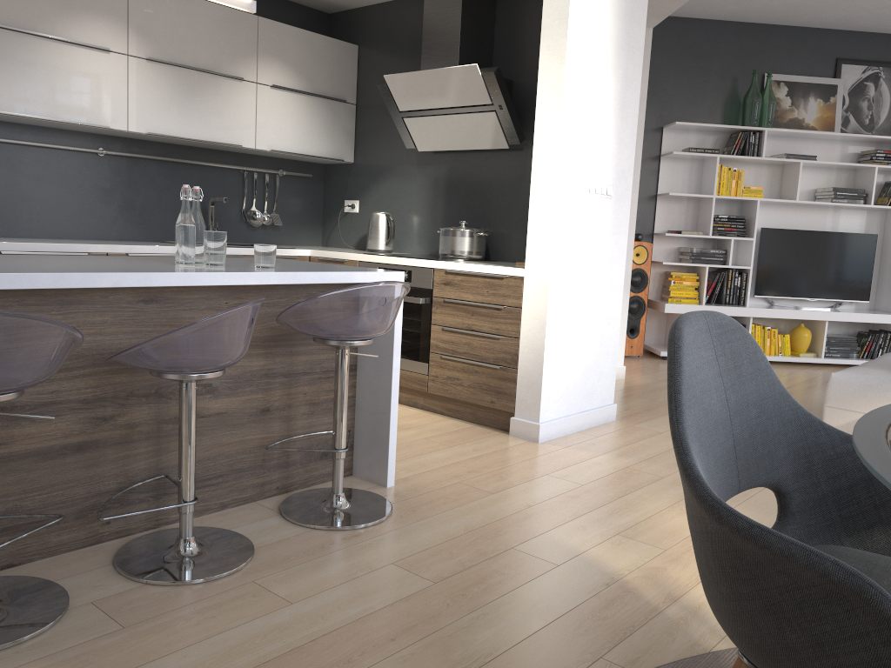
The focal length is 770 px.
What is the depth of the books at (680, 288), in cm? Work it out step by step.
Endpoints: (666, 288), (698, 288)
Physical span ≈ 28.4 cm
Apparent span = 698 - 666 = 32 px
Distance = focal length · physical span / apparent span = 770 · 28.4 / 32 = 683.4 cm
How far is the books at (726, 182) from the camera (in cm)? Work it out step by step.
Endpoints: (728, 166), (725, 195)
Physical span ≈ 26.3 cm
Apparent span = √((728 - 725)² + (195 - 166)²) = 29 px
Distance = focal length · physical span / apparent span = 770 · 26.3 / 29 = 698.3 cm
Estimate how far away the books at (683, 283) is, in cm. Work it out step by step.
Endpoints: (664, 282), (699, 283)
Physical span ≈ 31.5 cm
Apparent span = √((699 - 664)² + (283 - 282)²) = 35 px
Distance = focal length · physical span / apparent span = 770 · 31.5 / 35 = 693.0 cm
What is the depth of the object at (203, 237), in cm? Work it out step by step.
Endpoints: (198, 186), (196, 270)
Physical span ≈ 28.7 cm
Apparent span = √((198 - 196)² + (270 - 186)²) = 84 px
Distance = focal length · physical span / apparent span = 770 · 28.7 / 84 = 263.1 cm
